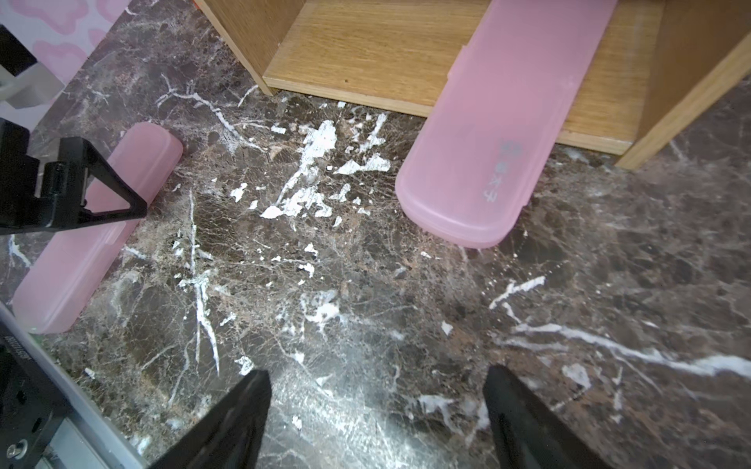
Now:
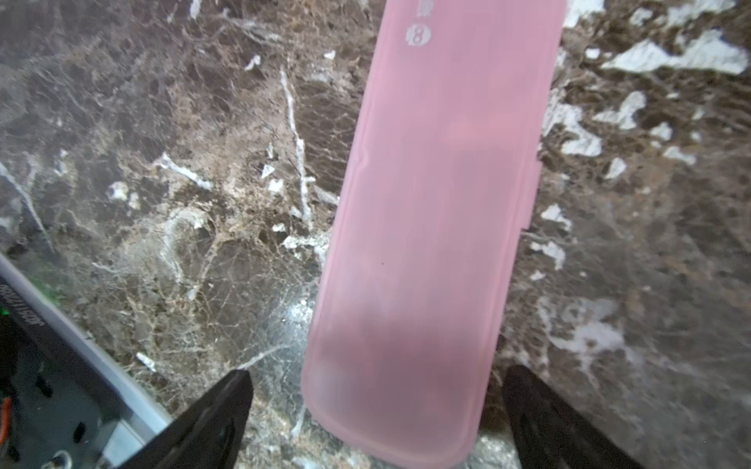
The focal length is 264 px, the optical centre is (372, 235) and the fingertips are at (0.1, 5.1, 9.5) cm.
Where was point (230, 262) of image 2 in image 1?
[149, 300]
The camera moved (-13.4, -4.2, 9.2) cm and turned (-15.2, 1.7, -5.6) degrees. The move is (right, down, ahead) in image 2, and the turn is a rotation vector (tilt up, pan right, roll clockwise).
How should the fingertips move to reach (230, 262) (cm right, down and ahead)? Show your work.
Same point in image 1: (149, 300)
Lens distortion: small
Without the rotation = (149, 300) rotated by (15.2, -1.7, 5.6) degrees = (138, 207)
Parallax in x = 138 - 230 = -92 px
Pixels from centre = 138 - 372 = -234 px
Depth = (focal length * move right - pixels from centre * move ahead) / parallax = (264 * (-13.4) - (-234) * 9.2) / (-92) = (-3537.6 - (-2152.8)) / (-92) = -1384.8 / (-92) = 15.1 cm
Right of the camera = (x - centre x) * depth / focal length = (230 - 372) * 15.1 / 264 = -8.1 cm
Down from the camera = (y - centre y) * depth / focal length = (262 - 235) * 15.1 / 264 = 1.5 cm
Offset = (right, down, depth) - fingertips = (-8.1, 1.5, 15.1) - (0.1, 5.1, 9.5) = (-8.2, -3.6, 5.6) cm
Would the fingertips close on that exact spot? no
